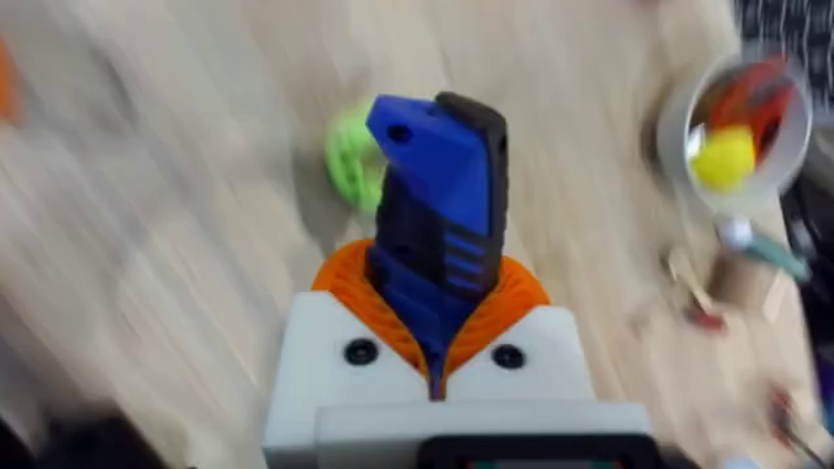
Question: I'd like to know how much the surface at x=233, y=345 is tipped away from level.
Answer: 0 deg

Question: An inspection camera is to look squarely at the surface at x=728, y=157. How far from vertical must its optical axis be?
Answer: 20 deg

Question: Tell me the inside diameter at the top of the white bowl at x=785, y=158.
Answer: 14.3cm

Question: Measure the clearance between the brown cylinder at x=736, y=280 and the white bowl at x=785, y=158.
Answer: 4.3cm

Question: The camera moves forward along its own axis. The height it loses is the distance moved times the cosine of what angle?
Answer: 21 deg

